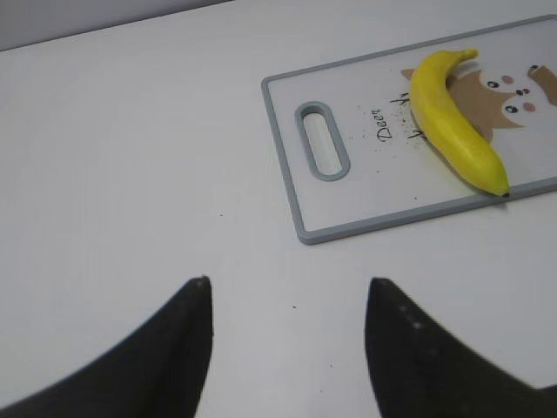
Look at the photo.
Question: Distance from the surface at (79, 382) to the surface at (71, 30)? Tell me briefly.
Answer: Roughly 664mm.

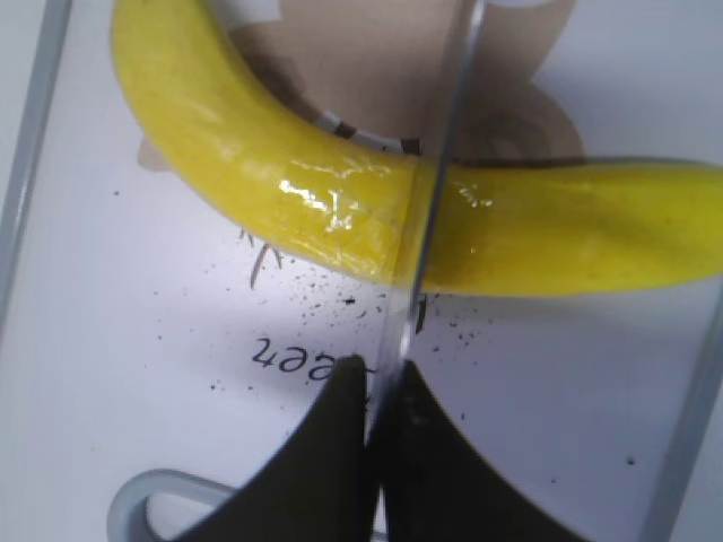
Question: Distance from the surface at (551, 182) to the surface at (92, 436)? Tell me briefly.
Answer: Roughly 149mm.

